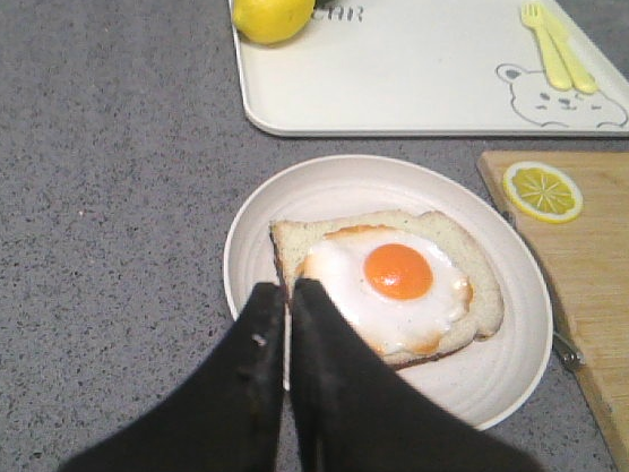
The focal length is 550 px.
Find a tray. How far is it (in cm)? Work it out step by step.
Location: (422, 53)
Opposite edges: (236, 52), (602, 54)
Size in the image = √((602 - 236)² + (54 - 52)²) = 366 px
True size ≈ 37.2 cm
Depth = focal length × true size / size in the image = 550 × 37.2 / 366 = 55.9 cm
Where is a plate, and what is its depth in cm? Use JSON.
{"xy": [490, 377], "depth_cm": 32.2}
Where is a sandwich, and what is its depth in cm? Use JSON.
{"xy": [395, 280], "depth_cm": 33.0}
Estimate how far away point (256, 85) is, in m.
0.478
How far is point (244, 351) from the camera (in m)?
0.088
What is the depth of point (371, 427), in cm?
6.6
